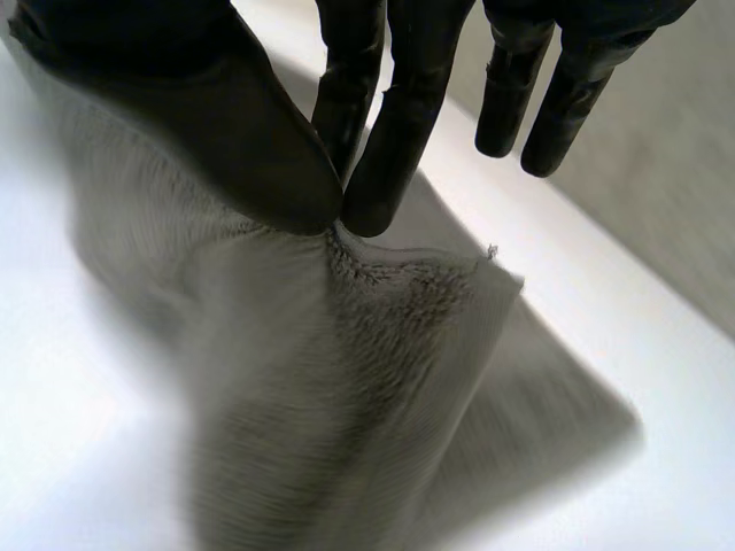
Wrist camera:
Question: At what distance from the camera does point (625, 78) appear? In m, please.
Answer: 0.59 m.

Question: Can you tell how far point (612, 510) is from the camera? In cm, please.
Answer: 25 cm.

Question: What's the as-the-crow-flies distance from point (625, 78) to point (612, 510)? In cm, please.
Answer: 55 cm.

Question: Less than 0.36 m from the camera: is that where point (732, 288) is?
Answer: No.

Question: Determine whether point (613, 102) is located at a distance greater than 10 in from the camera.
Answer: Yes.

